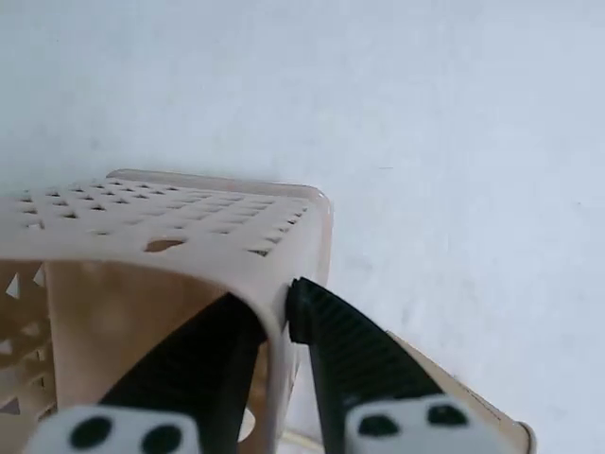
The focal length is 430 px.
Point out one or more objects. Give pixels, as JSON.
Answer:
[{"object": "basket", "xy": [170, 218]}]

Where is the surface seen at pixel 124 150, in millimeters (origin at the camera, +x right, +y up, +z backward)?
(-132, 54, -300)

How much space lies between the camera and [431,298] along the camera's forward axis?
0.277 m

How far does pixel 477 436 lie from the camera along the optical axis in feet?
0.238

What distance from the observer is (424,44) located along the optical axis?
0.317 m

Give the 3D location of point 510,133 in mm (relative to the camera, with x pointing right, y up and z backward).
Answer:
(139, 65, -299)

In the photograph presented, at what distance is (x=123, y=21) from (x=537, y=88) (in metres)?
0.310

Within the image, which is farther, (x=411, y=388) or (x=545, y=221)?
(x=545, y=221)

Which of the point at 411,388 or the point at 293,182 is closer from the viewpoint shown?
the point at 411,388

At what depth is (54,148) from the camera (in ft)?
0.987

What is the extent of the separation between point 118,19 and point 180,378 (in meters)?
0.325

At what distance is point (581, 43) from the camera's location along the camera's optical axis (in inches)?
12.45

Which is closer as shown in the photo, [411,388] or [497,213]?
[411,388]

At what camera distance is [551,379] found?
26.7cm

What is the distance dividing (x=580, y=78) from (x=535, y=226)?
119mm

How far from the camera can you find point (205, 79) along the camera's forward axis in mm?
312

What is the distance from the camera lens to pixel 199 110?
1.008ft

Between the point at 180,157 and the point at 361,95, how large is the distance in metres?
0.136
